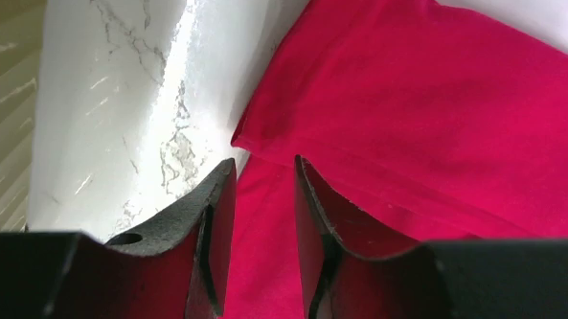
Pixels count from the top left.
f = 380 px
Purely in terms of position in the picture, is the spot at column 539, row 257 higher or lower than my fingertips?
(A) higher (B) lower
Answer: (B) lower
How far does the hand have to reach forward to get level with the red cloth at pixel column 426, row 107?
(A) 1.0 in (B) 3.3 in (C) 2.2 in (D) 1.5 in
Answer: (A) 1.0 in
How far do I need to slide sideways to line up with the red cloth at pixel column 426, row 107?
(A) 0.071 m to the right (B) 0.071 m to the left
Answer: (A) 0.071 m to the right
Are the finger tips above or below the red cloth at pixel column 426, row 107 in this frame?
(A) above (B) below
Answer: (B) below
